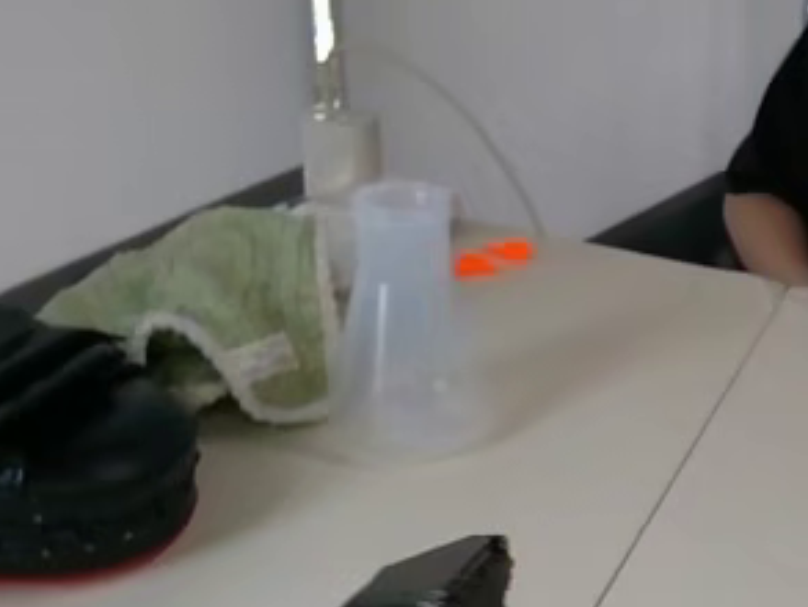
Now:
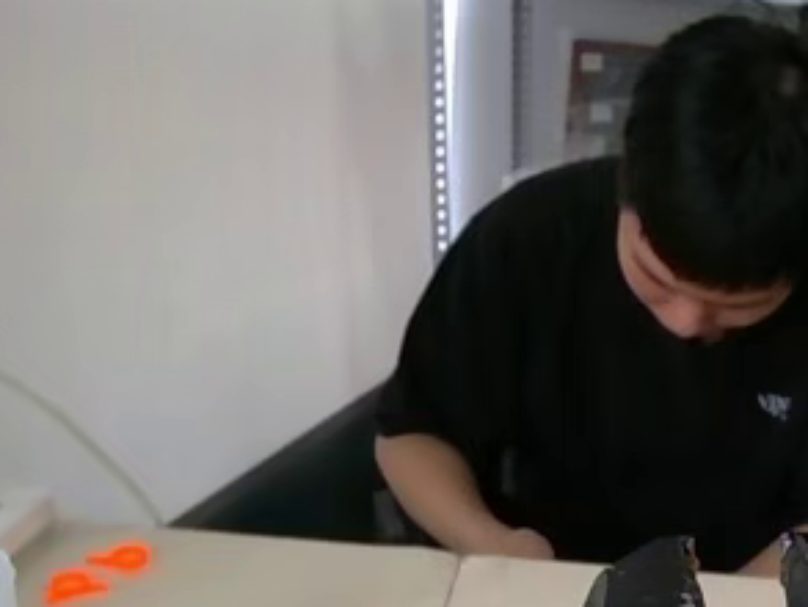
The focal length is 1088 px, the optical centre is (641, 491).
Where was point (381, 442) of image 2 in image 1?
[729, 199]
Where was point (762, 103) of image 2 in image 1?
out of view
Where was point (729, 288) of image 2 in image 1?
out of view
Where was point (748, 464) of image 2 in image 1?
out of view
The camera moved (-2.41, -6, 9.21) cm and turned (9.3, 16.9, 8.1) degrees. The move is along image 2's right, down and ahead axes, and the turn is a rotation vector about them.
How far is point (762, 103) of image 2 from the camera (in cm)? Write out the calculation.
Same point in image 1: out of view, so can't triangulate
Depth by eye ≈ 75.6 cm
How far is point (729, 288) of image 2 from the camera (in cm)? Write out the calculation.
Same point in image 1: out of view, so can't triangulate
Depth by eye ≈ 80.3 cm
